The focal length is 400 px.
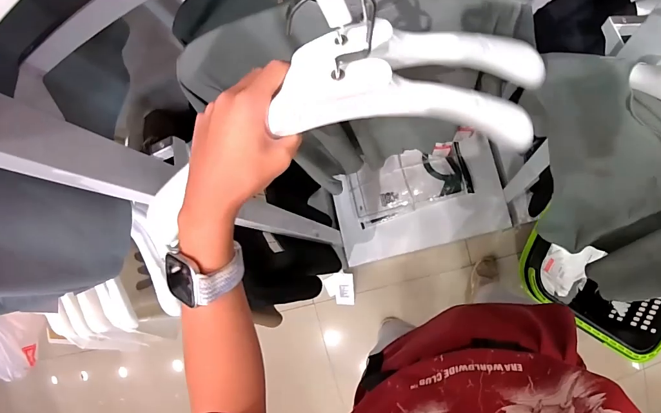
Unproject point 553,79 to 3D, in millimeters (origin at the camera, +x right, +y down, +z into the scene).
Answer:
(275, -172, 430)

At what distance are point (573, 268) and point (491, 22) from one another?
0.966 meters

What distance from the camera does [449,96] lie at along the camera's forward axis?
0.338 metres

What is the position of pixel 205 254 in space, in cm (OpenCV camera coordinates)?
(-9.7, 3.4, 29.1)

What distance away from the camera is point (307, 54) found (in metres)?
0.276

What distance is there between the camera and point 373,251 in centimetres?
139.0

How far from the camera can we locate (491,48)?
34.8 centimetres

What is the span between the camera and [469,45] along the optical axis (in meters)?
0.339

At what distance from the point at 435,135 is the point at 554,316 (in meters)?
0.606

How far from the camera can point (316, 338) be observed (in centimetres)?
141.8

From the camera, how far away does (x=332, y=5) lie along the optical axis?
182mm

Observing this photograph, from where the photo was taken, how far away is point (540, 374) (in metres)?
0.316

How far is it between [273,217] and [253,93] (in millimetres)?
1222

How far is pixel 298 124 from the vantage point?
30.0 centimetres

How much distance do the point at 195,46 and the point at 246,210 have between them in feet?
3.765

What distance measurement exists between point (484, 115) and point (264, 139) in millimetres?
215

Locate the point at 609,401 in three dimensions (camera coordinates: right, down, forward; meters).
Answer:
(0.210, 0.152, 0.222)
